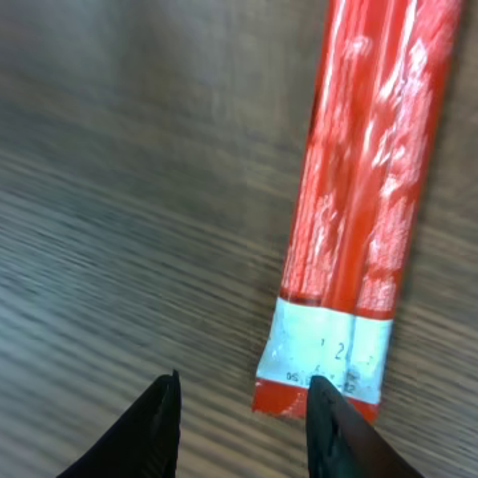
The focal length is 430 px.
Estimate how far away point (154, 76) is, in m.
0.12
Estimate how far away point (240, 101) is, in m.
0.11
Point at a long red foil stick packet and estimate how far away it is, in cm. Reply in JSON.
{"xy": [387, 35], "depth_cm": 9.6}
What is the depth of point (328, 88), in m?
0.10
